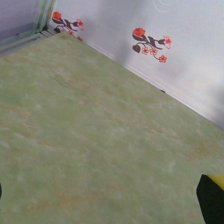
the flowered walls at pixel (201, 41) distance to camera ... 50.4 cm
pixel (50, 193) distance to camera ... 25.8 cm
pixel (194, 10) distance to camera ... 47.6 cm
